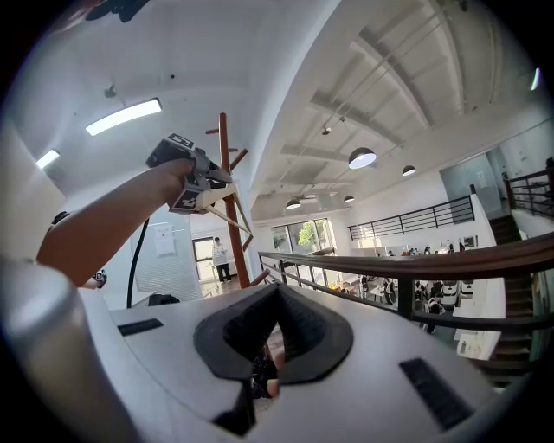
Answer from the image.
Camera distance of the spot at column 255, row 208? Estimated at 5.39 meters.
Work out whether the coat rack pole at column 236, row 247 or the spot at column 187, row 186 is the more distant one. The coat rack pole at column 236, row 247 is more distant.
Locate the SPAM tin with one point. I can't see the SPAM tin here.
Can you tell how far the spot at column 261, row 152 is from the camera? It's 1.44 meters away.
